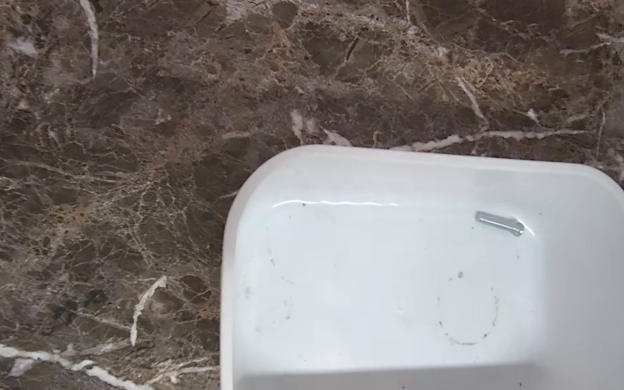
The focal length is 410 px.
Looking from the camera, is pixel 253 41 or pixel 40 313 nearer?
pixel 40 313

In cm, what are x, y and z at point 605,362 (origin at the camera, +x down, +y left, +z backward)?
(10.0, -18.3, -26.6)

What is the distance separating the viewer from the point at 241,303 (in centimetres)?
24.7

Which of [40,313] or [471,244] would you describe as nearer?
[40,313]

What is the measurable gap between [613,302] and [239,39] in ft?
0.914

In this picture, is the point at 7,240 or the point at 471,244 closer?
the point at 7,240

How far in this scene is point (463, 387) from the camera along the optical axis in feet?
0.926

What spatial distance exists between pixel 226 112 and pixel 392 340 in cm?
17.5

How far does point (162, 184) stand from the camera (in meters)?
0.247

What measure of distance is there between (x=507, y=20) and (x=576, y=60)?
0.210 ft

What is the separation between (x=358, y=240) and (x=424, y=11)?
15.9 centimetres

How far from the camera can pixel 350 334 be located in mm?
265

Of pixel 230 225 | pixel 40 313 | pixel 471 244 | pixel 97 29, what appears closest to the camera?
pixel 230 225

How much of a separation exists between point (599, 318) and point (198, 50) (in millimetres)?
299

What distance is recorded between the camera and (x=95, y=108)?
243mm

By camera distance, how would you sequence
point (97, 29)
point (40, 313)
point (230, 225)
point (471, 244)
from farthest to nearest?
point (471, 244) → point (97, 29) → point (40, 313) → point (230, 225)

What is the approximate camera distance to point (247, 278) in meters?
0.251

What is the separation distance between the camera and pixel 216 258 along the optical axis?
0.819 feet

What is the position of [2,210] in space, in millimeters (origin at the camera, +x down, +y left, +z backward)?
(8, 173, -219)

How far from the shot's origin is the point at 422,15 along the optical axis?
317 millimetres

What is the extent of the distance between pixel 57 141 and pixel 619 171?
15.77 inches

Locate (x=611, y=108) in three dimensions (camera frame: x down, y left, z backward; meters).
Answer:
(-0.059, -0.229, -0.354)

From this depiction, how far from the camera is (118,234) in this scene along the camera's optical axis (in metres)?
0.235
